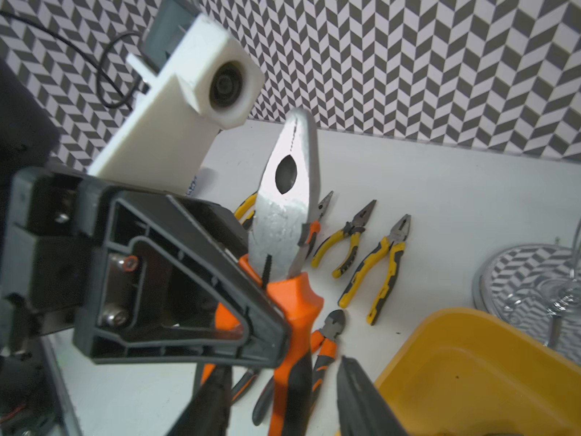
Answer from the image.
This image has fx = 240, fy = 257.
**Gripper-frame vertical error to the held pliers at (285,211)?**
5.4 centimetres up

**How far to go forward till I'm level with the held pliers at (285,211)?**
About 1.6 centimetres

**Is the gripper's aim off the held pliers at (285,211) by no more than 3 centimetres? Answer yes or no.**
No

